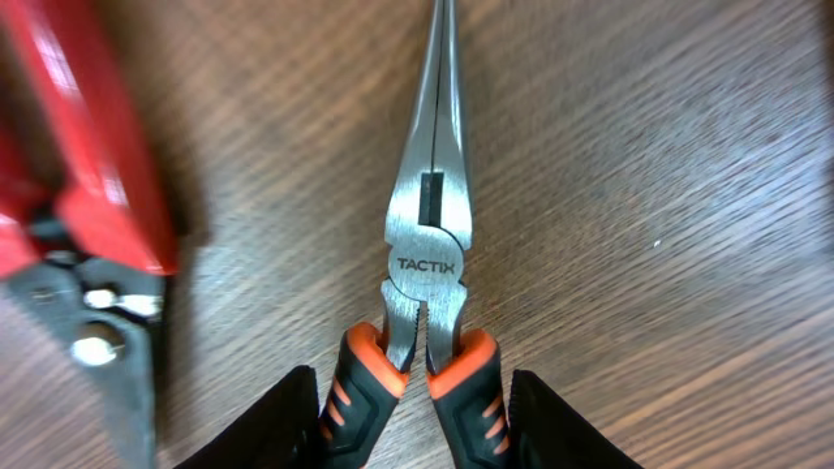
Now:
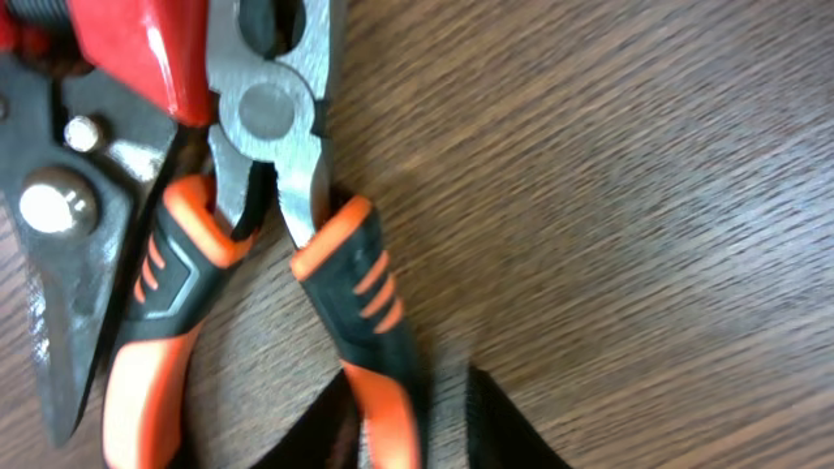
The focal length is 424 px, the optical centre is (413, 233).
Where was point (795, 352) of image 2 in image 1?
[608, 390]
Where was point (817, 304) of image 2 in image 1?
[617, 358]
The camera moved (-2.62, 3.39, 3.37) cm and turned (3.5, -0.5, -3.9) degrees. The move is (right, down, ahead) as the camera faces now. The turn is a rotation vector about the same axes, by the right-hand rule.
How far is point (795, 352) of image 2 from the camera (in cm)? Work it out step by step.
Match in image 1: (608, 390)
Lens distortion: small
Without the rotation = (608, 390) rotated by (-3.5, 0.5, 3.9) degrees = (605, 434)
Parallax in x = 605 − 795 = -190 px
Pixels from centre = 605 − 413 = 192 px
Depth = (focal length × move right − pixels from centre × move ahead) / parallax = (424 × (-2.62) − 192 × 3.37) / (-190) = (-1110.88 − 647.04) / (-190) = -1757.92 / (-190) = 9.3 cm
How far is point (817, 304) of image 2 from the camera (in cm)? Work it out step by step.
Match in image 1: (617, 358)
Lens distortion: small
Without the rotation = (617, 358) rotated by (-3.5, 0.5, 3.9) degrees = (616, 401)
Parallax in x = 616 − 817 = -201 px
Pixels from centre = 616 − 413 = 203 px
Depth = (focal length × move right − pixels from centre × move ahead) / parallax = (424 × (-2.62) − 203 × 3.37) / (-201) = (-1110.88 − 684.11) / (-201) = -1794.99 / (-201) = 8.9 cm
